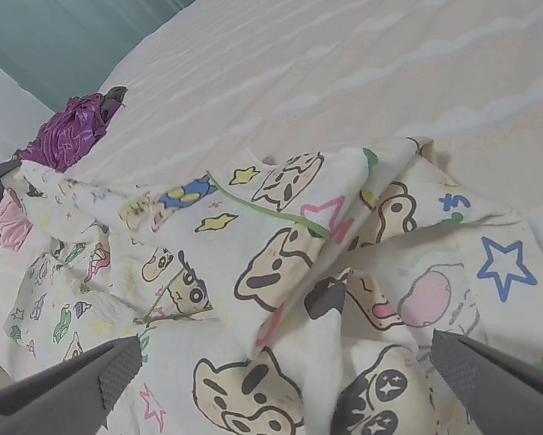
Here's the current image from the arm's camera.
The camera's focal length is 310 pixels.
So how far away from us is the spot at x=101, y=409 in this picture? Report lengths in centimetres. 7.1 centimeters
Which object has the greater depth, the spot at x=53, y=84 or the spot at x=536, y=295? the spot at x=53, y=84
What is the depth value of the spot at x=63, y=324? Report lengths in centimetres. 28.7 centimeters
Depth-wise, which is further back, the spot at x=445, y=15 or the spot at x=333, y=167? the spot at x=445, y=15
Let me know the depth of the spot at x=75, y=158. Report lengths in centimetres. 68.4 centimeters
